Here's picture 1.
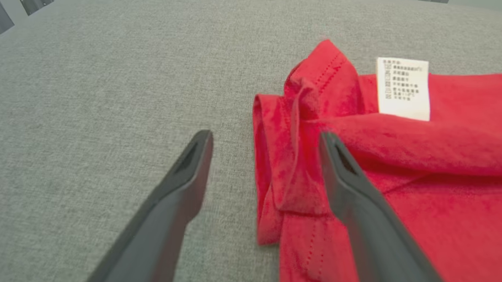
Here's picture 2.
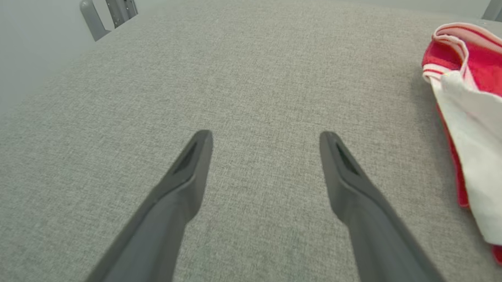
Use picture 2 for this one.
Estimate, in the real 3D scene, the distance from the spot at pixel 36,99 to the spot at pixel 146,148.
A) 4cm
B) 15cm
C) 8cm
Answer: B
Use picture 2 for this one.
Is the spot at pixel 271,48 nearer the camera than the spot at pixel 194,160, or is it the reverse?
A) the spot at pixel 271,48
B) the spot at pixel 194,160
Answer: B
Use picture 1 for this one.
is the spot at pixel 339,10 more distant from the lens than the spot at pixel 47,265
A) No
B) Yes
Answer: B
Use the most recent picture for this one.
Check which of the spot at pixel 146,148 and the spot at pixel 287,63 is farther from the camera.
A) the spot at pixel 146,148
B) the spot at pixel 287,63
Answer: B
